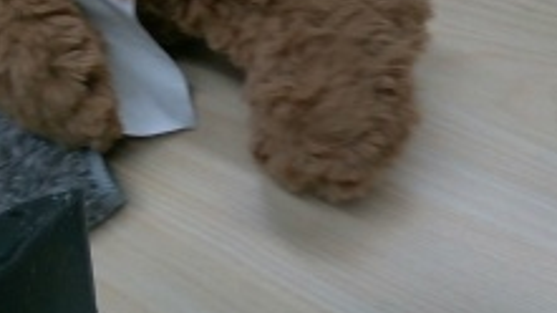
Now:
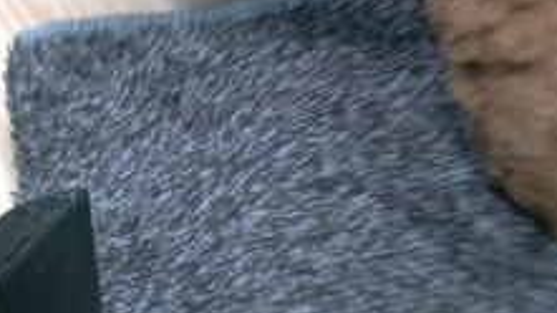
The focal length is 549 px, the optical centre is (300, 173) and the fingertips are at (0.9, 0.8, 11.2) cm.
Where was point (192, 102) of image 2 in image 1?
out of view
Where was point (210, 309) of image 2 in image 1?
out of view
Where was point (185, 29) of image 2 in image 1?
out of view
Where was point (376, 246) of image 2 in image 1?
out of view
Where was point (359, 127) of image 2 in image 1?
out of view
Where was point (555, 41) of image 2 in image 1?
out of view
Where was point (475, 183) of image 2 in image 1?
[23, 135]
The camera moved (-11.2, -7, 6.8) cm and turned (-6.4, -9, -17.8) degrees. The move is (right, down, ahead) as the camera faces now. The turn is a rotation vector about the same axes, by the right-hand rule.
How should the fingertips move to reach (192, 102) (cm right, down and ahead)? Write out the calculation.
Match in image 1: out of view, so can't triangulate
Estimated depth ≈ 17.7 cm
Right of the camera = (x - centre x) · depth / focal length = (192 - 300) · 17.7 / 549 = -3.5 cm
Down from the camera = (y - centre y) · depth / focal length = (102 - 173) · 17.7 / 549 = -2.3 cm
From the fingertips = (right, down, depth) - fingertips = (-3.5, -2.3, 17.7) - (0.9, 0.8, 11.2) = (-4.4, -3.1, 6.5) cm
Would the fingertips close on that exact spot? no
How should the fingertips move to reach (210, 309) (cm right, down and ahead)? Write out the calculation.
Match in image 1: out of view, so can't triangulate
Estimated depth ≈ 14.5 cm
Right of the camera = (x - centre x) · depth / focal length = (210 - 300) · 14.5 / 549 = -2.4 cm
Down from the camera = (y - centre y) · depth / focal length = (309 - 173) · 14.5 / 549 = 3.6 cm
From the fingertips = (right, down, depth) - fingertips = (-2.4, 3.6, 14.5) - (0.9, 0.8, 11.2) = (-3.3, 2.8, 3.3) cm
Would the fingertips close on that exact spot? no
